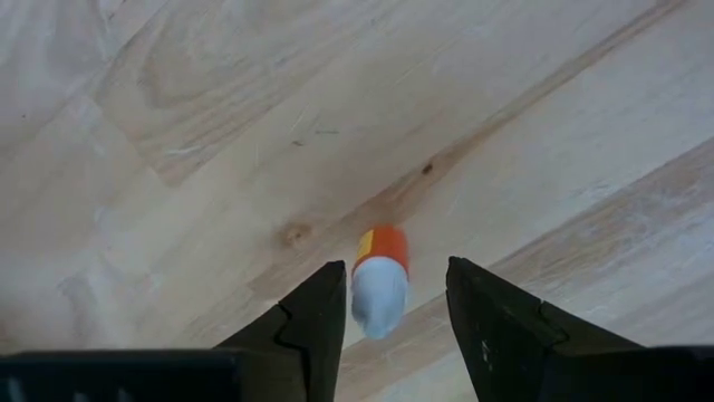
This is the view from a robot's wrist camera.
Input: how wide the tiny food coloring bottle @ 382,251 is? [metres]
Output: 0.016 m
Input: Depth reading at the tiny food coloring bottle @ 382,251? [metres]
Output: 0.110 m
